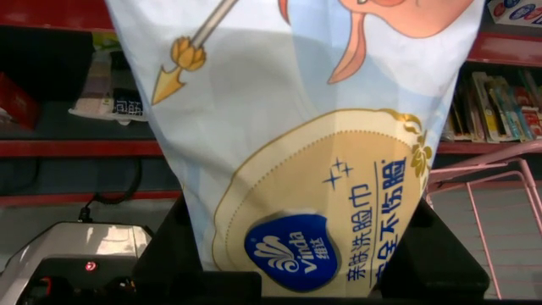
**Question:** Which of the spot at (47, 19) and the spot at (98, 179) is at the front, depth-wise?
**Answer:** spot at (47, 19)

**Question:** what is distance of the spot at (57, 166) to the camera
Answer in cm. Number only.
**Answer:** 94.8

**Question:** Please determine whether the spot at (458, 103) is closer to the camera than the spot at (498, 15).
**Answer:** No.

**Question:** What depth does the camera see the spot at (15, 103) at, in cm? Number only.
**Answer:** 55.1

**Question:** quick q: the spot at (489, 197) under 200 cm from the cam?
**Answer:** Yes.

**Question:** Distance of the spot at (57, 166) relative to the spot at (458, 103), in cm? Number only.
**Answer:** 134.0

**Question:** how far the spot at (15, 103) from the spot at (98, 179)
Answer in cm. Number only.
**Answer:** 46.6

